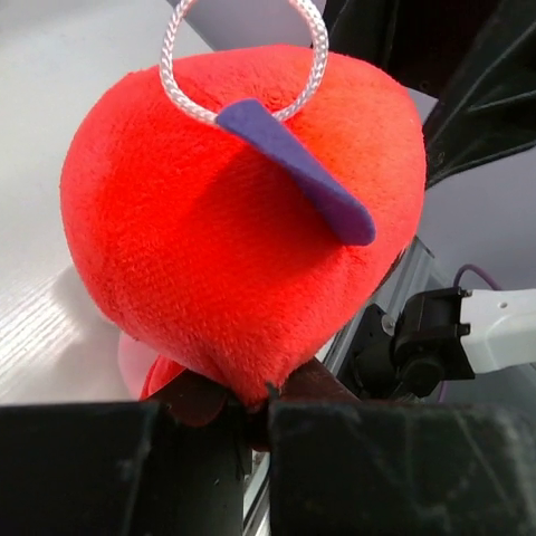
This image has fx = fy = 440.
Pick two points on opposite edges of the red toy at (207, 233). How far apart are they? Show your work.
Physical span ≈ 8.3 cm
Endpoints: (71, 250), (420, 207)
Apparent span = √((420 - 71)² + (250 - 207)²) = 352 px
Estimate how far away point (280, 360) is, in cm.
9.1
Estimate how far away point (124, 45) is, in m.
0.509
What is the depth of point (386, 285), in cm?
61.3
